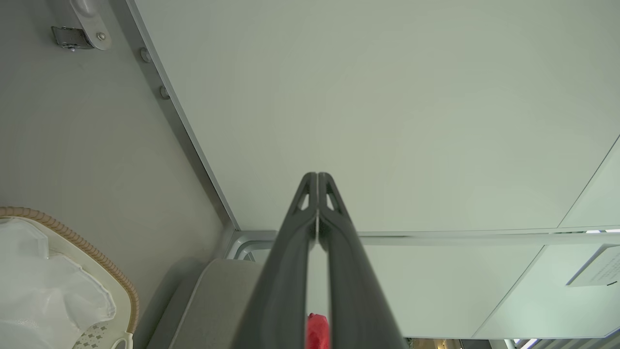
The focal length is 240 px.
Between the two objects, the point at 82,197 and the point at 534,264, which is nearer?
the point at 82,197

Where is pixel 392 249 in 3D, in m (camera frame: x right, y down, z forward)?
(0.308, 0.314, 0.880)

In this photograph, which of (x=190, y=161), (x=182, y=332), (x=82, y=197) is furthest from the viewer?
(x=190, y=161)

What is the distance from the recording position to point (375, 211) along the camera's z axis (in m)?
0.773

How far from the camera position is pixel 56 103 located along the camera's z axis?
1.308 feet

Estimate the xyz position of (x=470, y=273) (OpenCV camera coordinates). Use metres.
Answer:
(0.646, 0.438, 0.931)

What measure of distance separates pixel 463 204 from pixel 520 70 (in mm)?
403

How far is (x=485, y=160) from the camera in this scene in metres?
0.618

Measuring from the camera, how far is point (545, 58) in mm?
457

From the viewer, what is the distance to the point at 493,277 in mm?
939

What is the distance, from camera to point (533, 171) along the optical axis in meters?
0.619

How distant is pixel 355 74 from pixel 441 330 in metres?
1.419

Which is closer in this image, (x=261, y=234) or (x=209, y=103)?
(x=209, y=103)

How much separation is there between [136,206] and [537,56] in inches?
37.30

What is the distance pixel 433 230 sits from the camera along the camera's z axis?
2.636 ft

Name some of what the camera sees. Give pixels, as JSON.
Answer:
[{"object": "clothing", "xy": [317, 331]}]

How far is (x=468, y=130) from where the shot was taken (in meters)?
0.574

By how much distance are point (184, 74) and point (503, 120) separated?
0.777 metres
